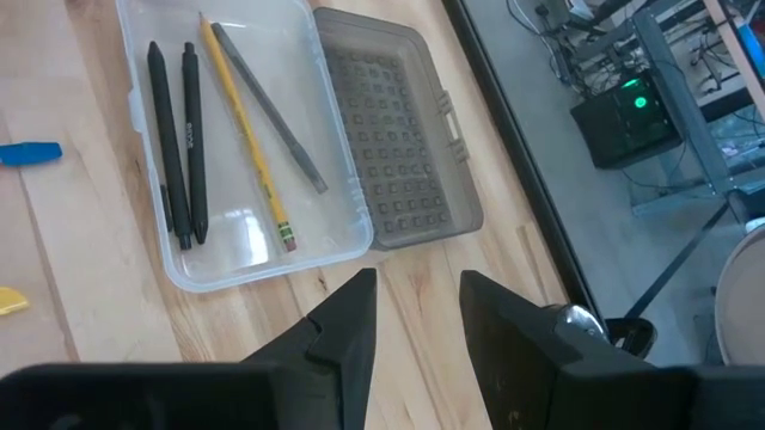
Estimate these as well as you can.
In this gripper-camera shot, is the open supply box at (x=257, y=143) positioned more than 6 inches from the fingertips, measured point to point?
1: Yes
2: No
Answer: 1: Yes
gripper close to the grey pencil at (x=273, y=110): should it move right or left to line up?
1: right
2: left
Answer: 2: left
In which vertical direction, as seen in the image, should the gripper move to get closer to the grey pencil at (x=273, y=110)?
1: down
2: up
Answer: 2: up
